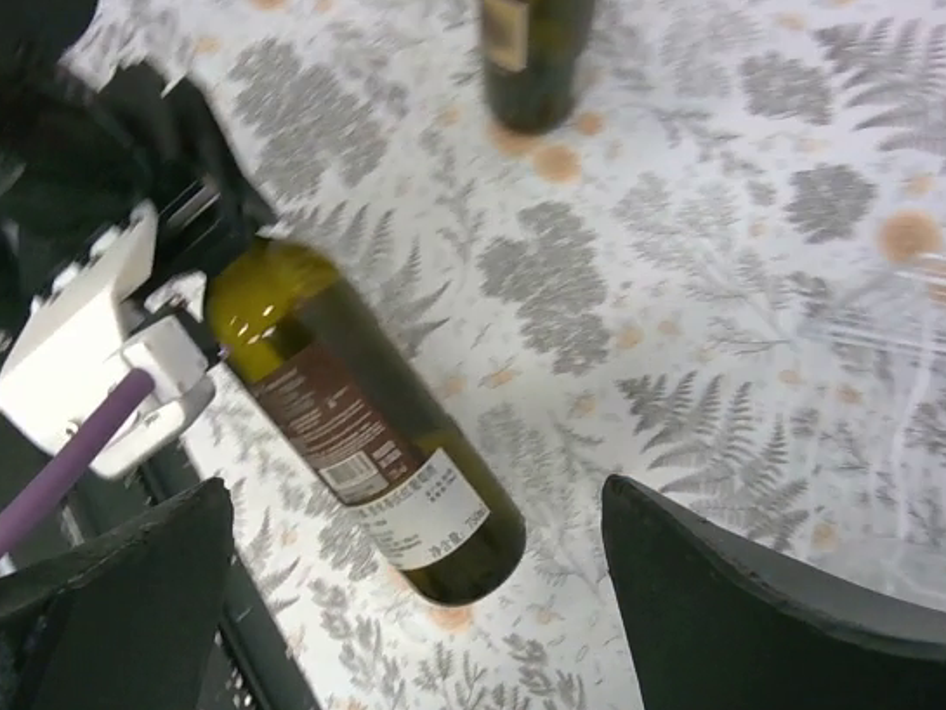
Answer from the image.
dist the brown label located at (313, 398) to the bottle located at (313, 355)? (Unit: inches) 0.8 inches
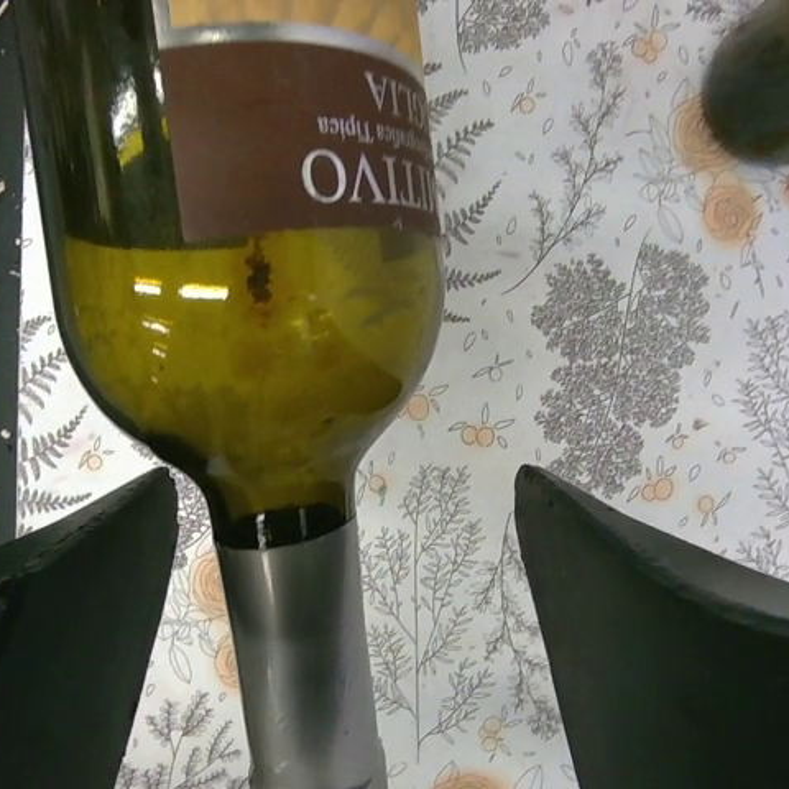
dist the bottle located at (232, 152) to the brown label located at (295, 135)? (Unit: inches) 0.4 inches
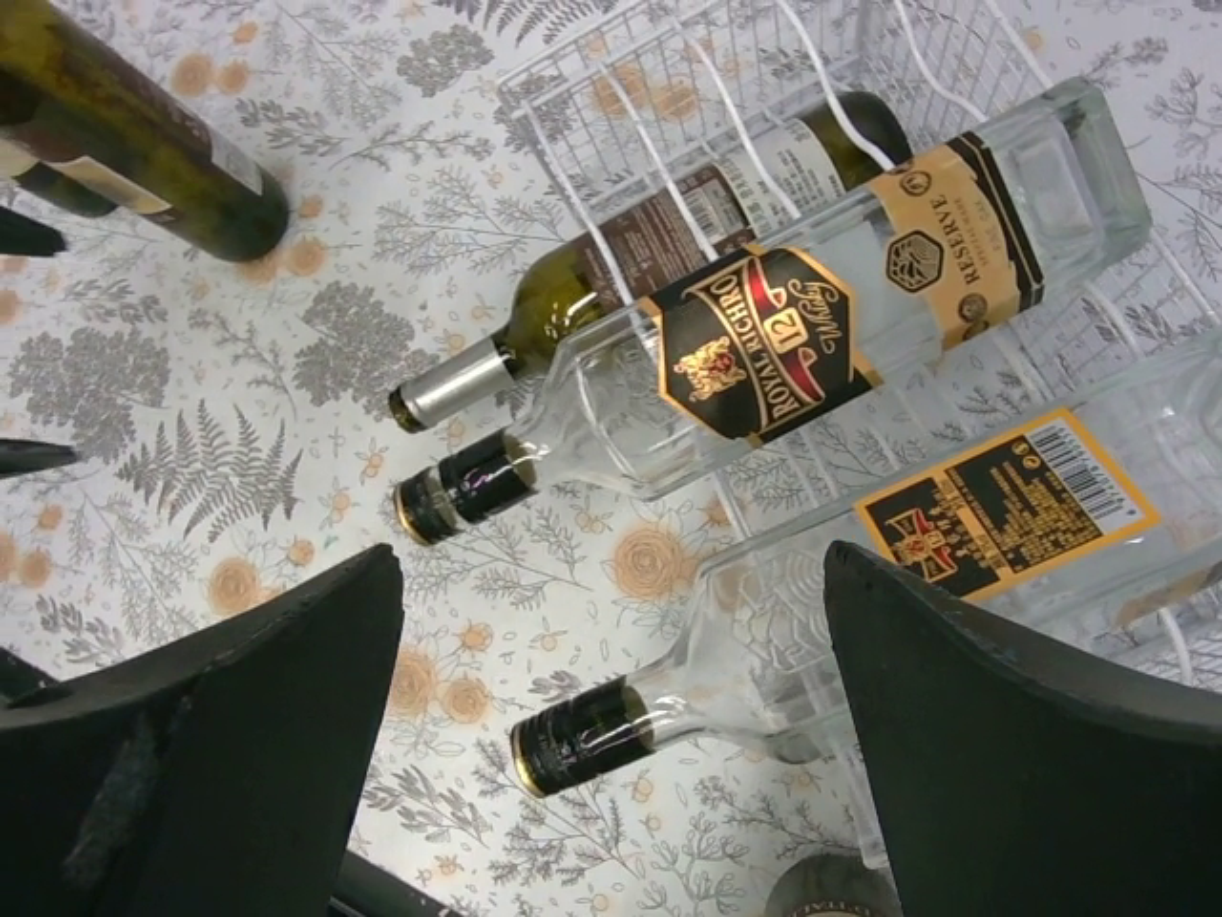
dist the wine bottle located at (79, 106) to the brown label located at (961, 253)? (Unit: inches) 17.4 inches
